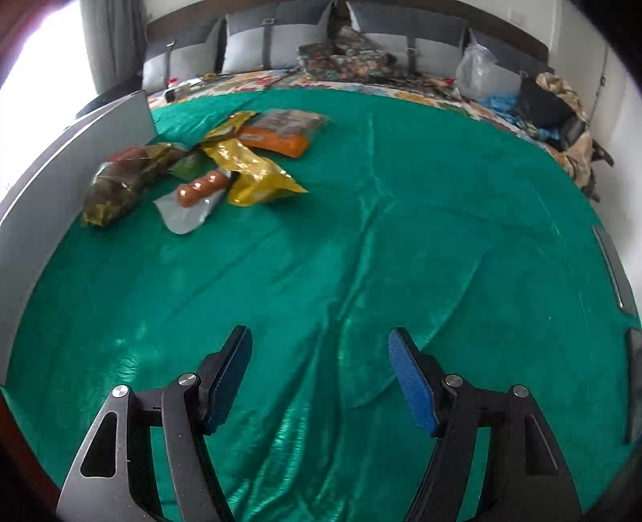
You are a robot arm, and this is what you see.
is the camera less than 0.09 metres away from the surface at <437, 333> no
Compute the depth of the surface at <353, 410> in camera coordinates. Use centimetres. 11.2 centimetres
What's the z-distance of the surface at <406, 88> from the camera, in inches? 26.7 inches
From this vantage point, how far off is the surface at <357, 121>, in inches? 12.1 inches
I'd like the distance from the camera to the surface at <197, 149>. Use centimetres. 24.4 centimetres
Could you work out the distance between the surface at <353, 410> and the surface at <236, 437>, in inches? 2.5 inches
